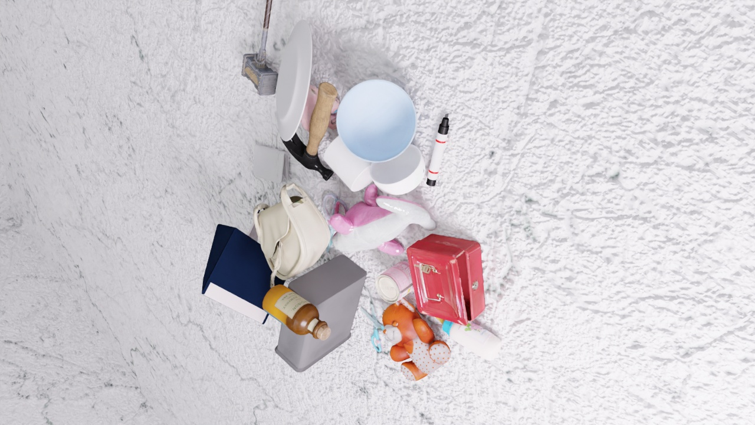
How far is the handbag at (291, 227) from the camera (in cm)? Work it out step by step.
Edge pixels: (283, 185), (311, 266)
Physical size ≈ 18.4 cm
Size in the image = sqrt((311 - 283)^2 + (266 - 185)^2) = 86 px
Focal length ≈ 540 px
Distance from the camera = focal length * physical size / size in the image = 540 * 18.4 / 86 = 115.5 cm
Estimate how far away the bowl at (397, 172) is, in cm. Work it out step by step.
Edge pixels: (374, 183), (423, 158)
Physical size ≈ 10.5 cm
Size in the image = sqrt((423 - 374)^2 + (183 - 158)^2) = 55 px
Distance from the camera = focal length * physical size / size in the image = 540 * 10.5 / 55 = 103.1 cm
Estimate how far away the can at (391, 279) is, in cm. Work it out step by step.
Edge pixels: (377, 293), (410, 274)
Physical size ≈ 8.2 cm
Size in the image = sqrt((410 - 377)^2 + (293 - 274)^2) = 38 px
Distance from the camera = focal length * physical size / size in the image = 540 * 8.2 / 38 = 116.5 cm
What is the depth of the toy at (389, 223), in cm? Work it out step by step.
Edge pixels: (329, 222), (435, 222)
Physical size ≈ 22.1 cm
Size in the image = 435 - 329 = 106 px
Distance from the camera = focal length * physical size / size in the image = 540 * 22.1 / 106 = 112.6 cm
